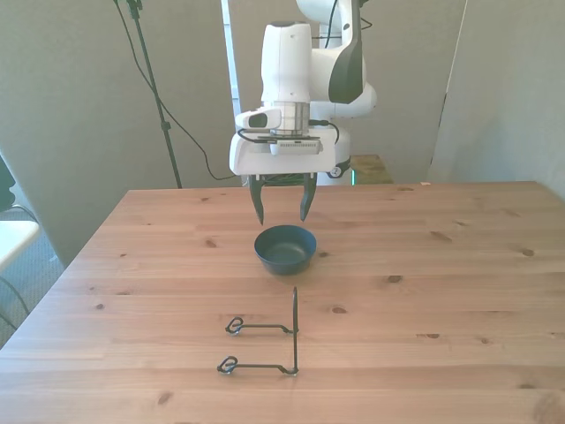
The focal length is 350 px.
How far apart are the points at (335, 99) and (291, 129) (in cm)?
12.0
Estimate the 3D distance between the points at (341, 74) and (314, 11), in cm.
22.1
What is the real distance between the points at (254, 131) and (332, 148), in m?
0.157
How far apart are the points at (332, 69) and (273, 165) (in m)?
0.199
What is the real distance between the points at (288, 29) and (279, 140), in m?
0.174
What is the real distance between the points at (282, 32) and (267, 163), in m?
0.212
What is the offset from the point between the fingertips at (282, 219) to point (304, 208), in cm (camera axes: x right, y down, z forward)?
4.3, -2.2, -0.4
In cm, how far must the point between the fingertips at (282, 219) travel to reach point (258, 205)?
6.3
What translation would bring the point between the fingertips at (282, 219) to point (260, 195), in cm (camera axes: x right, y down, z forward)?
-3.9, -4.5, -4.0
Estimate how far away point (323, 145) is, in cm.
64.0
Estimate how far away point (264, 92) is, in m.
0.591
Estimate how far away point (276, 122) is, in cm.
57.8
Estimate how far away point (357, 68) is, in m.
0.606
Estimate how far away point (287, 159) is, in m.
0.625
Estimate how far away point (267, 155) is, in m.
0.611
